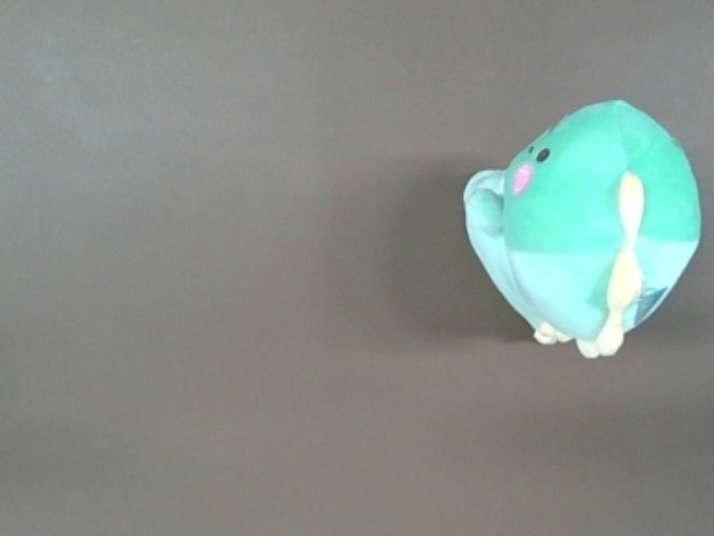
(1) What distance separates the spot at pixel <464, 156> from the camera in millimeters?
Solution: Approx. 521 mm
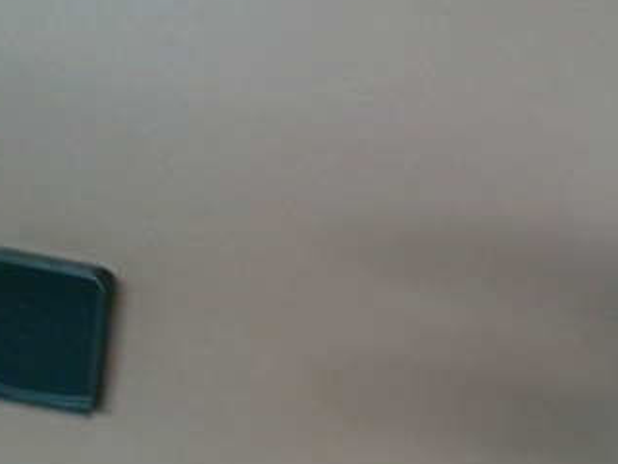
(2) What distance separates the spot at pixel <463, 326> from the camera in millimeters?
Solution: Approx. 408 mm
